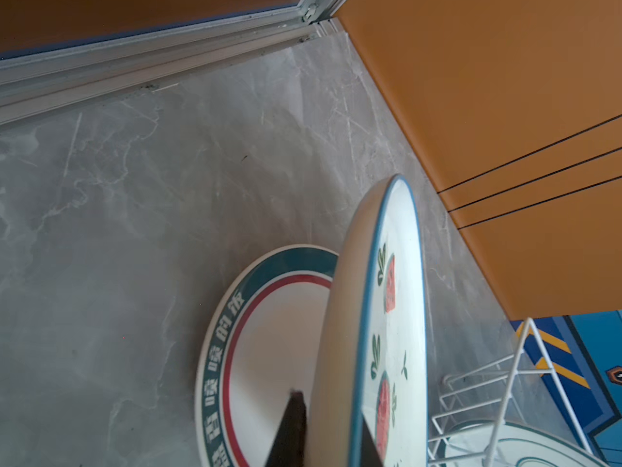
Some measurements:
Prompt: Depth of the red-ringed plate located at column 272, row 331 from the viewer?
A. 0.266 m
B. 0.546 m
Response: A

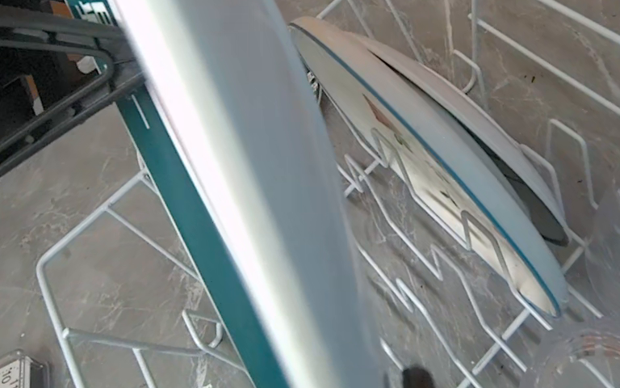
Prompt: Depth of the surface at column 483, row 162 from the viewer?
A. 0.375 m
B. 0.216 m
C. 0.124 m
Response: B

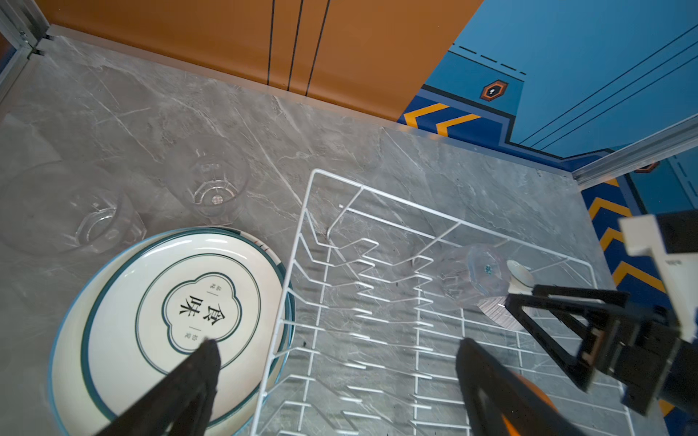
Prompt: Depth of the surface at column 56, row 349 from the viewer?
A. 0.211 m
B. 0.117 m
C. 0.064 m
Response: A

